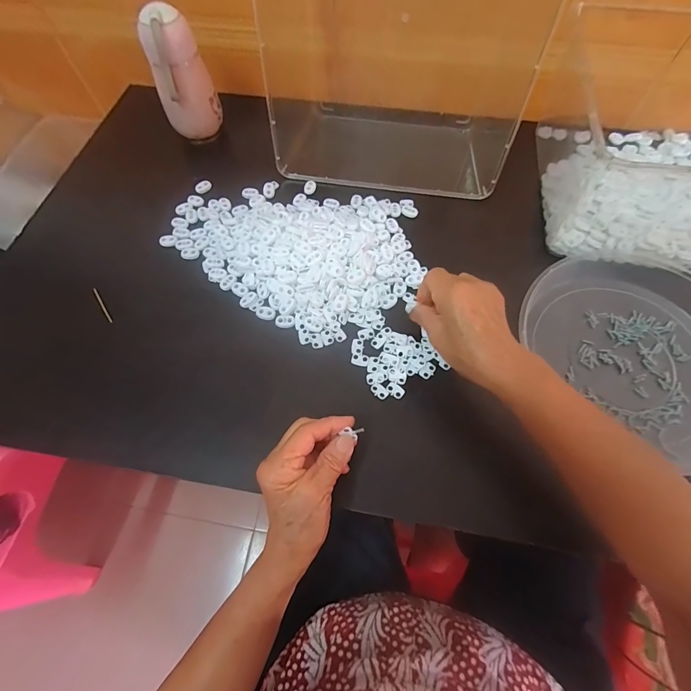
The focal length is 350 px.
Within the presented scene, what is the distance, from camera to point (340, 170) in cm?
59.3

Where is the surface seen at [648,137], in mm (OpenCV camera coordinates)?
(452, -312, 531)

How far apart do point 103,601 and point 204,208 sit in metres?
1.073

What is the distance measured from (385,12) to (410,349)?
1.538 ft

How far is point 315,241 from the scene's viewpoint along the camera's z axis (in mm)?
420

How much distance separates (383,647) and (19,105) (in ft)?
3.636

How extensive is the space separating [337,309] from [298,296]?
48 millimetres

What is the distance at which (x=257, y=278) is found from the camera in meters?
0.419

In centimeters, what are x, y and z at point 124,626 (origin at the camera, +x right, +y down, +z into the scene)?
(-58.7, 74.7, 93.6)

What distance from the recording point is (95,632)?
0.912m

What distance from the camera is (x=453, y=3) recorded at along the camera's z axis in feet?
1.539

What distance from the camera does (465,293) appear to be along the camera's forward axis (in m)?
0.290

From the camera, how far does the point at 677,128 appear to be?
54.0 centimetres

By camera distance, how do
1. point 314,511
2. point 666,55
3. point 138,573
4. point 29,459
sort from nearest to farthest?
1. point 314,511
2. point 666,55
3. point 29,459
4. point 138,573

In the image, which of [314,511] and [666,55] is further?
[666,55]

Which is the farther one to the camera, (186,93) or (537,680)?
(186,93)

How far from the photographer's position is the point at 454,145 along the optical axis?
0.539m

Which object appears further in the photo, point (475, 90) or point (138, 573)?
point (138, 573)

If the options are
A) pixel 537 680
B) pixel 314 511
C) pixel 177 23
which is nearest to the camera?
pixel 314 511

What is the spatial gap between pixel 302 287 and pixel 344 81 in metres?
0.378

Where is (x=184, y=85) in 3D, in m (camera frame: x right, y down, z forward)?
(-0.213, -0.343, 0.467)

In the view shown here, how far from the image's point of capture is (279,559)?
0.274 metres

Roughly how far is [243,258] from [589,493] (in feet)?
1.322
